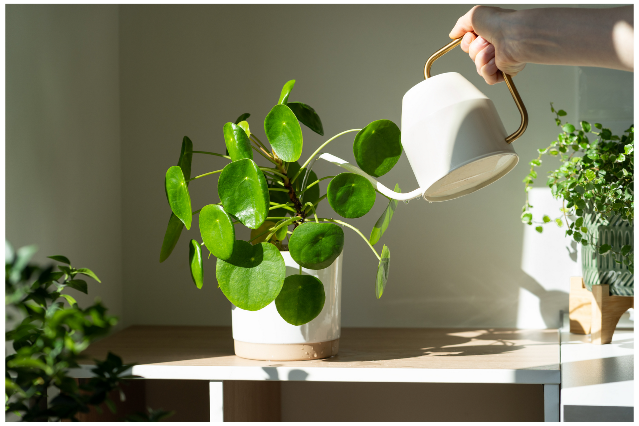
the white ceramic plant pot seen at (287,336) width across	0.140 m
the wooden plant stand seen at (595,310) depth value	1.049 m
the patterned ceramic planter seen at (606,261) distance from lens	1.061 m
